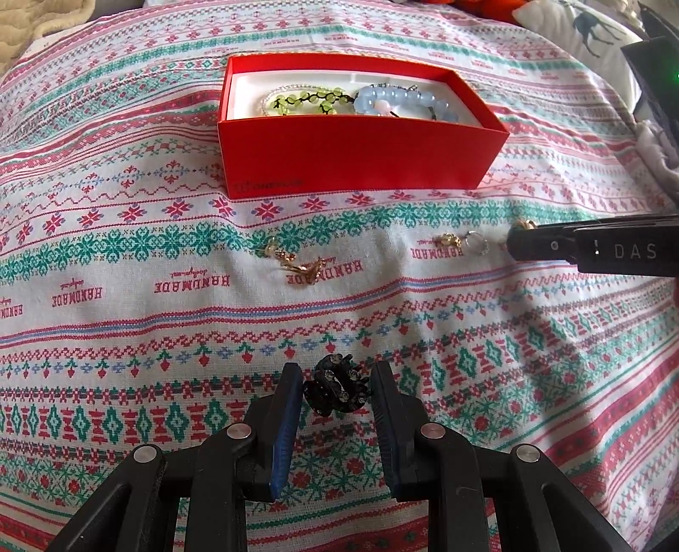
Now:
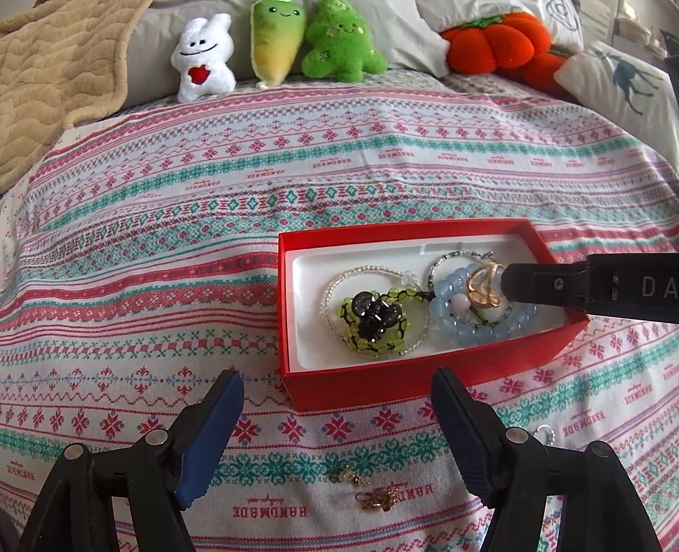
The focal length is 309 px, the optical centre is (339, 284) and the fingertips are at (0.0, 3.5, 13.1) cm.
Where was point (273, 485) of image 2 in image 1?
[198, 256]
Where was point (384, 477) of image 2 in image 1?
[311, 252]
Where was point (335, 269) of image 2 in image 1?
[273, 87]
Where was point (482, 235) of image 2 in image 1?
[410, 77]
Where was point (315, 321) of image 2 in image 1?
[252, 113]
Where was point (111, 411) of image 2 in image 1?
[56, 213]
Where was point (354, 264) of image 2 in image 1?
[290, 83]
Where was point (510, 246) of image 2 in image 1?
[435, 88]
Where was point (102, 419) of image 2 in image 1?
[46, 221]
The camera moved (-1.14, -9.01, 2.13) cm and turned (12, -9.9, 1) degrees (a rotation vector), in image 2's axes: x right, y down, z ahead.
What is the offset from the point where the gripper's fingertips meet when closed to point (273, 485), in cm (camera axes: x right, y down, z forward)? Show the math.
Same point in image 1: (198, 256)
Lens distortion: too large to triangulate
Depth by eye ≈ 13.9 cm
Right of the camera ≈ -3.6 cm
Down from the camera ≈ 10.9 cm
From the fingertips = (right, down, depth) − fingertips = (-3.6, 10.9, 13.9) − (0.0, 3.5, 13.1) = (-3.6, 7.4, 0.8) cm
If I closed now, would that point be between the fingertips? no
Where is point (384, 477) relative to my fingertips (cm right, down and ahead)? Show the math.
Same point in image 1: (311, 252)
Lens distortion: too large to triangulate
Depth by eye ≈ 14.6 cm
Right of the camera ≈ 2.5 cm
Down from the camera ≈ 10.7 cm
From the fingertips = (right, down, depth) − fingertips = (2.5, 10.7, 14.6) − (0.0, 3.5, 13.1) = (2.5, 7.2, 1.5) cm
If I closed now, would that point be between the fingertips? no
